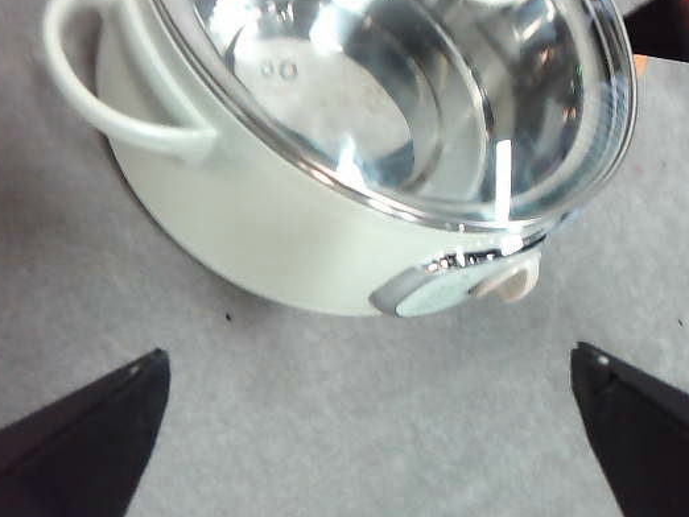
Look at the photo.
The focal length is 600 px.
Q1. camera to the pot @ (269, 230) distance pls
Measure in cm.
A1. ~24.7 cm

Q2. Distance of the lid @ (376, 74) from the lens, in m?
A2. ~0.398 m

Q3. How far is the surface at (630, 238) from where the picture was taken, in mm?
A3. ~470 mm

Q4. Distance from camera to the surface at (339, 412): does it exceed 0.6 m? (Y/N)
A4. N

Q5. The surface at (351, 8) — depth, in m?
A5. ~0.376 m

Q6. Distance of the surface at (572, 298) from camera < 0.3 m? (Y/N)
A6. N

